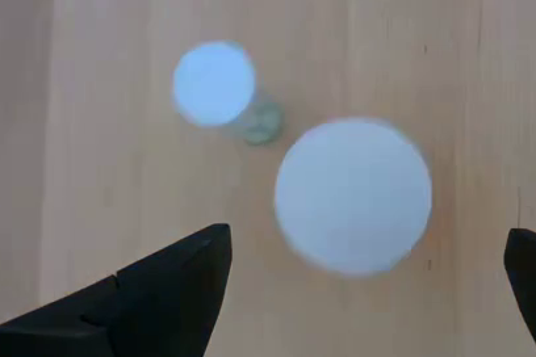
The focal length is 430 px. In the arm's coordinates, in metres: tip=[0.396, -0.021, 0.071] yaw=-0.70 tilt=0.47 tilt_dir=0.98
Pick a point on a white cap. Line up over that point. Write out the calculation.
White cap: at (355, 184)
Where the gripper would land: (368, 246)
Gap right in the image: about -0.003 m
Gap up in the image: about 0.018 m
Image right, in the arm's axes = (cos(yaw), sin(yaw)) = (cos(-0.70), sin(-0.70)) = (0.765, -0.644)
Image up, in the arm's axes = (-sin(yaw), cos(yaw)) = (0.644, 0.765)
Move = gap right * image right + gap up * image up = -0.003 * (0.765, -0.644) + 0.018 * (0.644, 0.765) = (0.009, 0.016) m
Goal = tip + move = (0.396, -0.021) + (0.009, 0.016) = (0.405, -0.005) m
Length of the move = sqrt(0.009^2 + 0.016^2) = 0.018 m
Lined up before moving (within 0.02 m)? 0.018 < 0.02, so yes
